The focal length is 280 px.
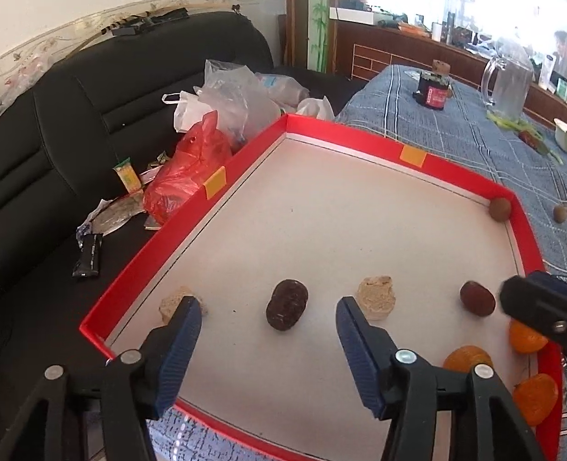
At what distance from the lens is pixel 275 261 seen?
0.556 feet

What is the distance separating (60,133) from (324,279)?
0.83 meters

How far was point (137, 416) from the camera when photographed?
49 mm

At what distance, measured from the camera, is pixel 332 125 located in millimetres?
264

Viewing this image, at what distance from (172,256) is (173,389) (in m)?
0.10

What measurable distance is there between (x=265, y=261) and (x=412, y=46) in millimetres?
1176

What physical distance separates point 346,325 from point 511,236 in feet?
0.75

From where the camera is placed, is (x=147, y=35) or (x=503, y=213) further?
(x=147, y=35)

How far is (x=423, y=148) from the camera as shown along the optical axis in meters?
0.32

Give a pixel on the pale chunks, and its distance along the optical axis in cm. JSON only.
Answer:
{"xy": [375, 297], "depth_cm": 14.0}

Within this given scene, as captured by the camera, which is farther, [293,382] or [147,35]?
[147,35]

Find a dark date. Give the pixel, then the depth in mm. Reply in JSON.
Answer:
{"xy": [286, 304], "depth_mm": 134}

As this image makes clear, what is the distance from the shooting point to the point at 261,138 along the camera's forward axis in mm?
235

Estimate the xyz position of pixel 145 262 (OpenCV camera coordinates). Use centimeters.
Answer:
(-7.2, 1.7, 13.6)

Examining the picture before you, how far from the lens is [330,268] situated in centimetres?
17.0

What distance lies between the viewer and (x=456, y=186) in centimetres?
24.6

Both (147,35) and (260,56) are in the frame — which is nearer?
(147,35)

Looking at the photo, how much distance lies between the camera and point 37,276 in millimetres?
543

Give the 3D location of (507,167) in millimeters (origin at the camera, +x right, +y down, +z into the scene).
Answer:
(325, -89, 306)
